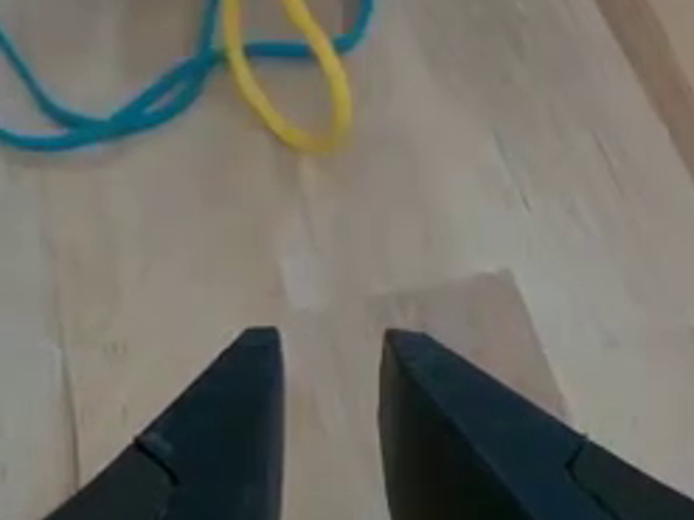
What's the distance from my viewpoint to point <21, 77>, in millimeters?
Approximately 202 mm.
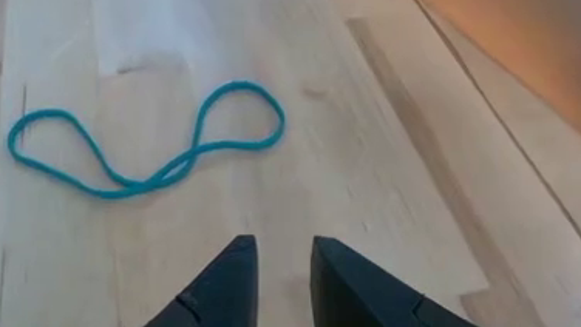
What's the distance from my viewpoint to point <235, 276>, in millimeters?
Approximately 81 mm.
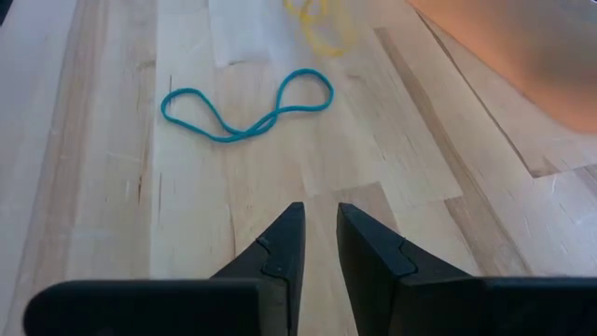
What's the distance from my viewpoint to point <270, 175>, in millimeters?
Approximately 185 mm.
